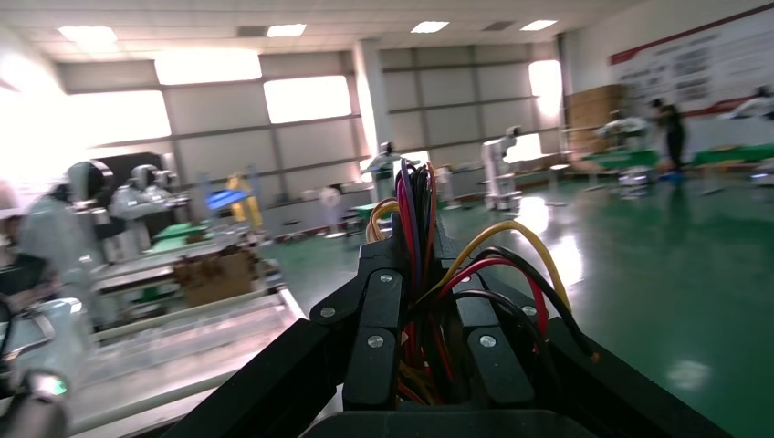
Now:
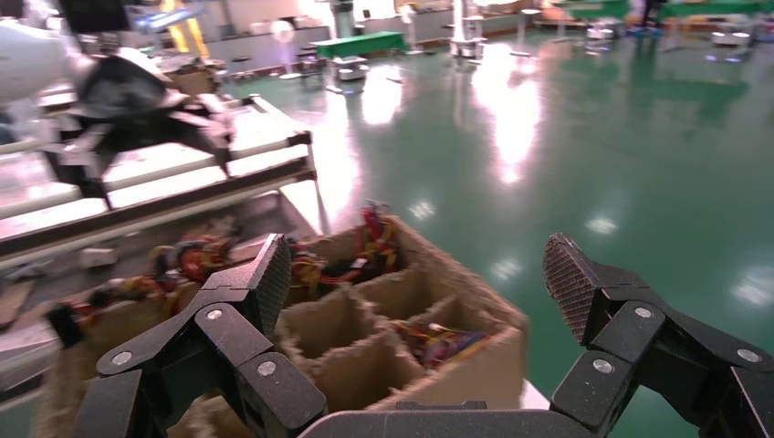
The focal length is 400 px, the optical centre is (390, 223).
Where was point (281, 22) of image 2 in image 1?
[329, 189]
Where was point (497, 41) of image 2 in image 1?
[532, 193]
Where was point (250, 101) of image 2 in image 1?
[275, 291]
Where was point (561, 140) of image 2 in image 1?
[613, 298]
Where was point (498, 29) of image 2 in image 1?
[531, 181]
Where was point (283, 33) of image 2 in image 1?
[329, 198]
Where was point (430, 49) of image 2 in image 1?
[467, 204]
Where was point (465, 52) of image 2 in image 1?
[501, 205]
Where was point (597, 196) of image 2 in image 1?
[668, 369]
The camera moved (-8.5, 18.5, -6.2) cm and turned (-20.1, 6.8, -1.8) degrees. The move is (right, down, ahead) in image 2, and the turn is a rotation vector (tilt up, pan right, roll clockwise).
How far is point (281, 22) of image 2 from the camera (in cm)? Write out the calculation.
In image 1: (329, 189)
Lens distortion: small
Without the rotation = (329, 189) rotated by (20.1, -6.8, 1.8) degrees = (274, 30)
Shift in y = 30 - 22 = 8 px, too small to triangulate
Depth by eye ≈ 559.5 cm
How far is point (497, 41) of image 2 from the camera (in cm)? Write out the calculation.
In image 1: (532, 193)
Lens distortion: small
Without the rotation = (532, 193) rotated by (20.1, -6.8, 1.8) degrees = (493, 50)
Shift in y = 50 - 41 = 9 px, too small to triangulate
Depth by eye ≈ 673.1 cm
